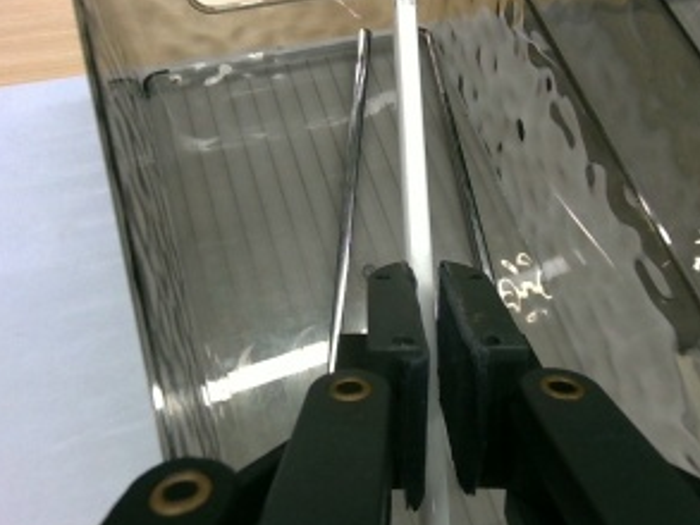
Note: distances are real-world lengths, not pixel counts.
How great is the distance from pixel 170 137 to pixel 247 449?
0.470ft

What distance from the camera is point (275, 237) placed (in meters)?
0.23

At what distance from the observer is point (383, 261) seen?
22.4 centimetres

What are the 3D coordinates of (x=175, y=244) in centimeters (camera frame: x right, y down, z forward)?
(-7.3, -0.7, 22.3)

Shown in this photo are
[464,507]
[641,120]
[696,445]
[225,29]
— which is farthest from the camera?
[225,29]

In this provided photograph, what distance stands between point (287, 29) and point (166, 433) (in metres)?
0.21

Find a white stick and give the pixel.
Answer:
(412, 163)

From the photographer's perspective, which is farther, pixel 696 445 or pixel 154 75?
pixel 154 75

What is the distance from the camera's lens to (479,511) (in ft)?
0.62

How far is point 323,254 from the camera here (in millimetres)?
224

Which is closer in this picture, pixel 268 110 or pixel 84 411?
pixel 84 411

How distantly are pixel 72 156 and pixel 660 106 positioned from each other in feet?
0.83

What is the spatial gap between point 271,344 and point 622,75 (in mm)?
189

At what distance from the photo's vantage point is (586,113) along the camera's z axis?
0.562 ft

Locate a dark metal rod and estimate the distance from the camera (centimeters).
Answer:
[350, 208], 23.3 centimeters

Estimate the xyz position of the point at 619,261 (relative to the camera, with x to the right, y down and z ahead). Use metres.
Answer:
(0.093, 0.000, 0.172)

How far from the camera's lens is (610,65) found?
8.82 inches

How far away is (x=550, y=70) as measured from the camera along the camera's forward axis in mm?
183

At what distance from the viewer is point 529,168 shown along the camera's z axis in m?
0.21
